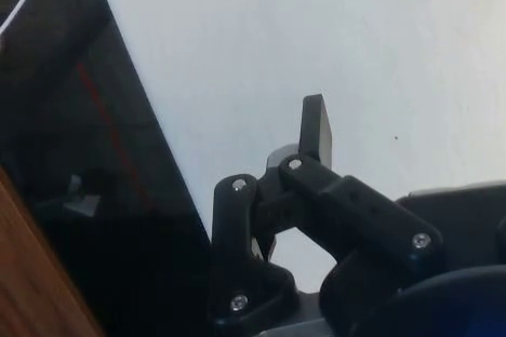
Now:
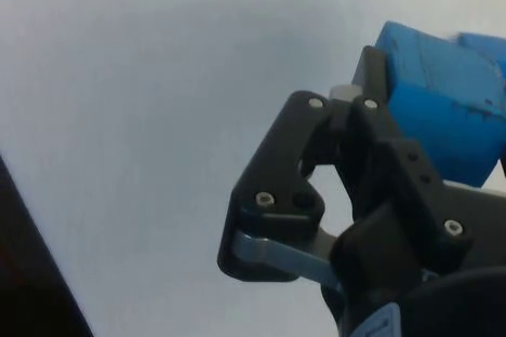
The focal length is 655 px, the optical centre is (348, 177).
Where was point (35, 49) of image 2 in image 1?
out of view
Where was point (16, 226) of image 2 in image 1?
[148, 158]
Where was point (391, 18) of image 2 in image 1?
out of view
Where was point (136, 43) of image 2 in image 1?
out of view
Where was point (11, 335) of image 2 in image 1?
[141, 258]
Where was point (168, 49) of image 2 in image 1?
out of view
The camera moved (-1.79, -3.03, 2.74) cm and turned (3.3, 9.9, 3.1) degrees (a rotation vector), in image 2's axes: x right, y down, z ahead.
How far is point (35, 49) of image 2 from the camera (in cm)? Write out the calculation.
In image 1: out of view, so can't triangulate
Depth by eye ≈ 37.7 cm
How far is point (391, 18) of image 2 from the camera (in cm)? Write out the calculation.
In image 1: out of view, so can't triangulate
Depth by eye ≈ 37.9 cm
